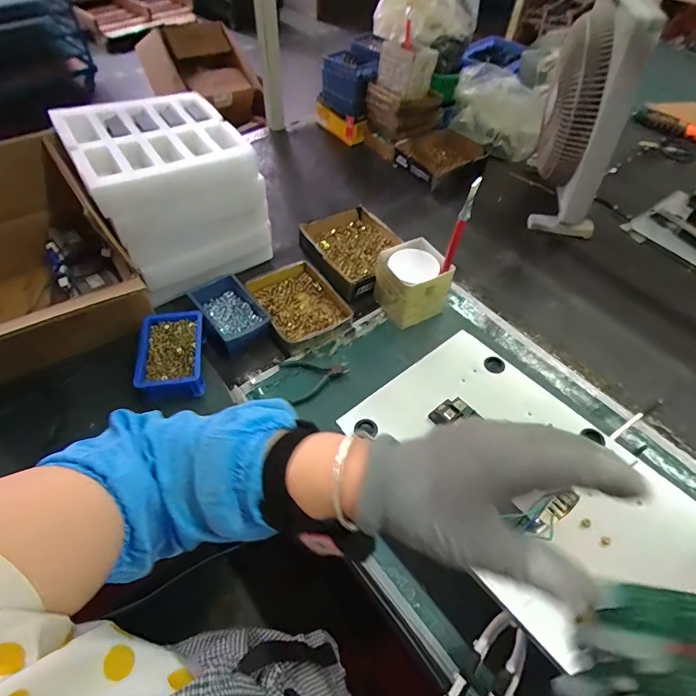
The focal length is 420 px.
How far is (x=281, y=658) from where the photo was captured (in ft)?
1.331

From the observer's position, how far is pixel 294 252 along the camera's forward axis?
95.0 cm

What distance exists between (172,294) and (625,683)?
0.779 m

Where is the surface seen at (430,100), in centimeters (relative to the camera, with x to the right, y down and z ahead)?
(21.9, -65.4, 111.3)

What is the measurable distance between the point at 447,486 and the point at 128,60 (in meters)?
2.641

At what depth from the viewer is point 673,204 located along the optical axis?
107.5 centimetres

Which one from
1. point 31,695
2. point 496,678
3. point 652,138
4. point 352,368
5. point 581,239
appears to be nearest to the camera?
point 31,695

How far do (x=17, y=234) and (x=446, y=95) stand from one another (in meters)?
1.170

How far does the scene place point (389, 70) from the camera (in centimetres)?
108.5

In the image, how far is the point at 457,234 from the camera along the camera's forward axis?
0.686m

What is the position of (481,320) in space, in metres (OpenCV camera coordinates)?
(0.264, -0.054, 0.832)

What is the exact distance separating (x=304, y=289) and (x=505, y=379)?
1.370 feet

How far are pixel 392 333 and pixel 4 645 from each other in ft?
2.216

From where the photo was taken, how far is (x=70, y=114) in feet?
2.114

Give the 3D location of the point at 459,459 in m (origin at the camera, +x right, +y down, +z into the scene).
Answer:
(0.061, 0.061, 0.233)

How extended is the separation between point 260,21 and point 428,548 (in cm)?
137.3

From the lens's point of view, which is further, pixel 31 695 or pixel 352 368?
pixel 352 368

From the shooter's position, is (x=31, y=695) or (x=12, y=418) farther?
(x=12, y=418)

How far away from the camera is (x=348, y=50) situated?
1191mm

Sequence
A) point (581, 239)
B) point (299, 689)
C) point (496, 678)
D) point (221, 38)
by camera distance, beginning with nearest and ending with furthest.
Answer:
point (299, 689) → point (496, 678) → point (581, 239) → point (221, 38)

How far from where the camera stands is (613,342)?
0.824 metres

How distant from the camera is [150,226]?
0.666 metres
